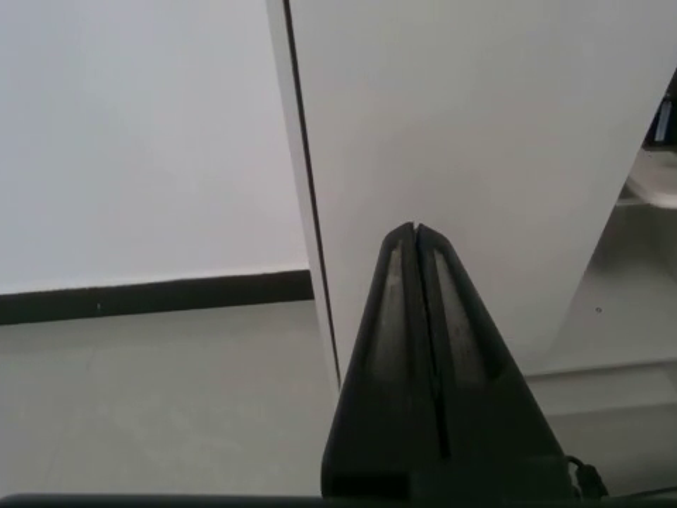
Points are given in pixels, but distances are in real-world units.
Quick check: how far is point x=560, y=181 from point x=16, y=313? Answer: Approx. 82.0 centimeters
Roughly how far is point x=96, y=419 from point x=140, y=452 in the actual scene? Answer: Approx. 8.8 centimeters
Range to point x=96, y=419? Answer: Approx. 67.9 centimeters
